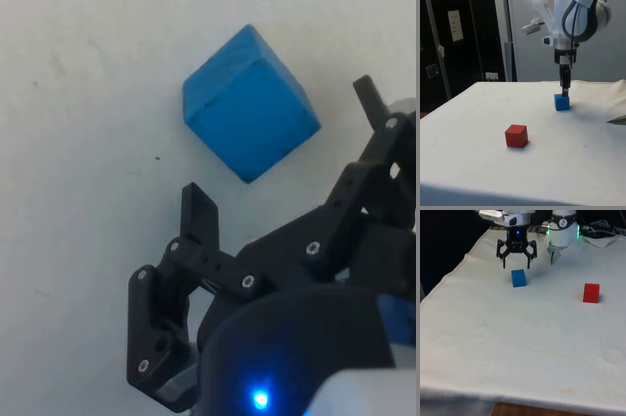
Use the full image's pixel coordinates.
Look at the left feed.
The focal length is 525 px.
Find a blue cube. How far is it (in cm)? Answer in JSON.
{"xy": [251, 101], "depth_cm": 24.9}
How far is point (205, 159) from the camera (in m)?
0.321
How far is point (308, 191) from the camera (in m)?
0.339
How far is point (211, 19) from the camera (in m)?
0.274
